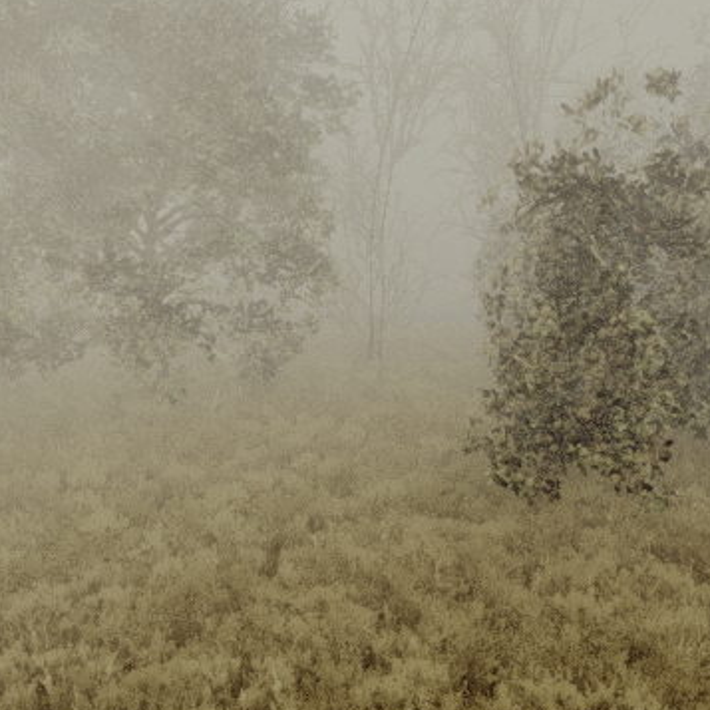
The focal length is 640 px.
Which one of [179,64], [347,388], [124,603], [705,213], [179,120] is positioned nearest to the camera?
[124,603]

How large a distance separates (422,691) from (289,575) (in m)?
2.54

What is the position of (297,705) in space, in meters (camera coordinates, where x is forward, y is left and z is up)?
(4.97, 0.45, -2.65)

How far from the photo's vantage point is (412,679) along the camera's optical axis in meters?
5.62

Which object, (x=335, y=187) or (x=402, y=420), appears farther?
(x=335, y=187)

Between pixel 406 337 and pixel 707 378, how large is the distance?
543 inches

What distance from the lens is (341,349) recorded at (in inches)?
893

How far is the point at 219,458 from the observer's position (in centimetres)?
1102

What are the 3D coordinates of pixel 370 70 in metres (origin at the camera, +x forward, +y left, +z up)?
(16.47, -0.39, 7.54)

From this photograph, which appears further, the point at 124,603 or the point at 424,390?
the point at 424,390

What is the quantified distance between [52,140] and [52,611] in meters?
10.3

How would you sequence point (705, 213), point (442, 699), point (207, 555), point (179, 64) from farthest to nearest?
point (179, 64) → point (705, 213) → point (207, 555) → point (442, 699)

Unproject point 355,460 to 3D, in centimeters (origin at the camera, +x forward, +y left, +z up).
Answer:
(1026, 3, -166)

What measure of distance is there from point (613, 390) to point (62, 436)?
33.8 ft

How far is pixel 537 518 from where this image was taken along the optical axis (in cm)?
850

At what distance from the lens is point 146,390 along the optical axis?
15.1m

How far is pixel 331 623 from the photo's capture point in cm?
602

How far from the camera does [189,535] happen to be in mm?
8243

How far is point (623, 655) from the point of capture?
219 inches

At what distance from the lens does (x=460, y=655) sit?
6132mm

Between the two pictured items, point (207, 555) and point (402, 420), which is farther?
point (402, 420)

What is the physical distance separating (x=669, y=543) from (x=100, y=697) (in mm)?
6199

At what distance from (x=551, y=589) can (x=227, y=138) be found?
933 cm
